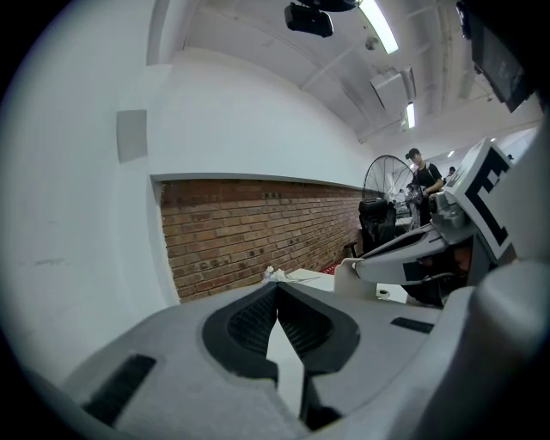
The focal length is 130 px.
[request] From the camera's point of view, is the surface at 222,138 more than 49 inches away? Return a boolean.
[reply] False
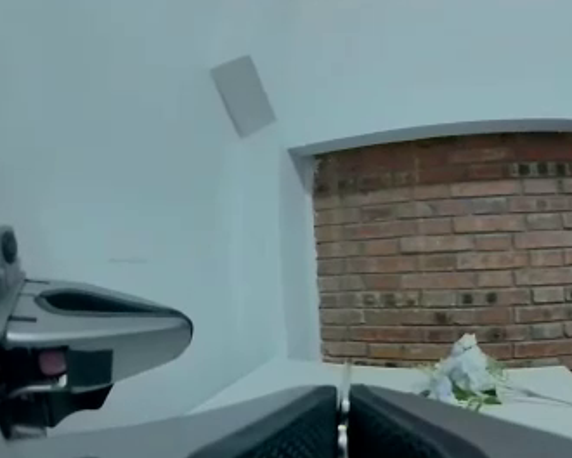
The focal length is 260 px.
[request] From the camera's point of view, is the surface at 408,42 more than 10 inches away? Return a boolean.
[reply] True
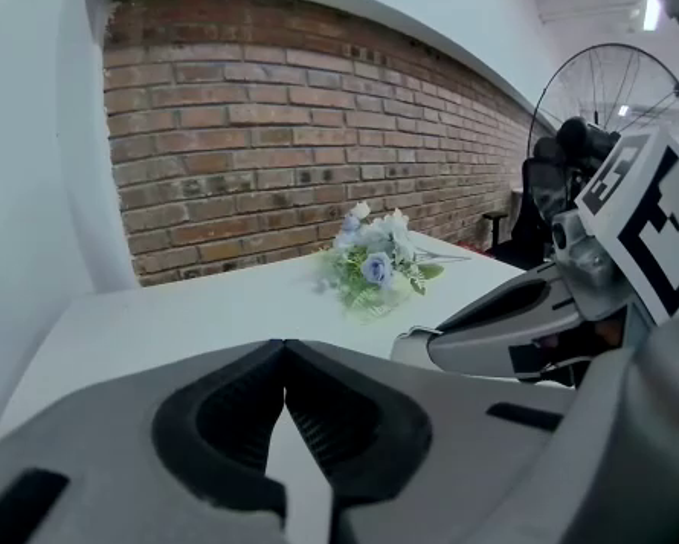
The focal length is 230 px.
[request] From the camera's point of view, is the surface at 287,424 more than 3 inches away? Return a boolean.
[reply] True
